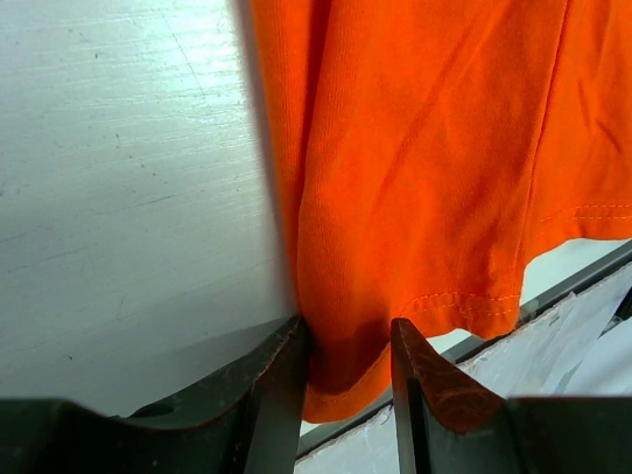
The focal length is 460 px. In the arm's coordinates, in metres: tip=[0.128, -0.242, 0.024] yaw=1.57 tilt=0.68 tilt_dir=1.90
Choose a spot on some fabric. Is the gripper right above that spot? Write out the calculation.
Fabric: at (460, 133)
Spot straight below the gripper: (347, 326)
Gap right in the image ≈ 0.043 m
Gap up in the image ≈ 0.055 m
Image right, in the arm's axes = (cos(yaw), sin(yaw)) = (cos(1.57), sin(1.57)) = (0.001, 1.000)
Image up, in the arm's axes = (-sin(yaw), cos(yaw)) = (-1.000, 0.001)
Move = gap right × image right + gap up × image up = 0.043 × (0.001, 1.000) + 0.055 × (-1.000, 0.001) = (-0.055, 0.043) m
Goal = tip + move = (0.128, -0.242) + (-0.055, 0.043) = (0.073, -0.199) m
Length of the move = √((-0.055)² + 0.043²) = 0.070 m
Lined up (within 0.02 m)? 0.070 ≥ 0.02, so no
